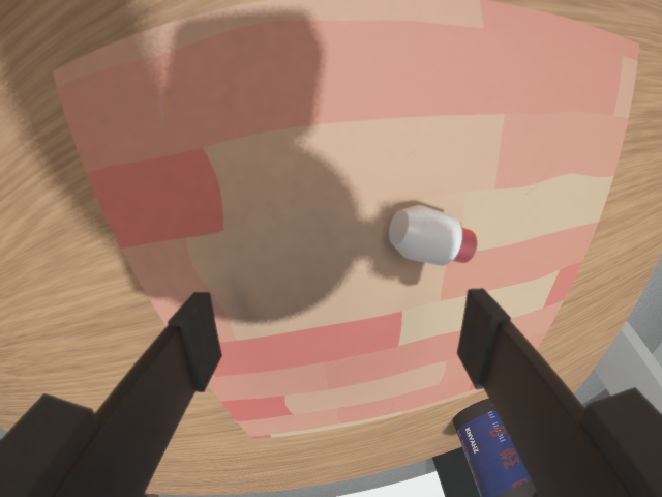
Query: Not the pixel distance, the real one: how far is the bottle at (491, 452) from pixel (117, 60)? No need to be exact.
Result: approx. 14 in
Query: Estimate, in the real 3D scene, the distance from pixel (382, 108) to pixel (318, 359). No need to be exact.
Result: approx. 5 in
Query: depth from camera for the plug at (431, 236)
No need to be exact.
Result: approx. 4 in
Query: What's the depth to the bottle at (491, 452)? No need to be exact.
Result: approx. 9 in
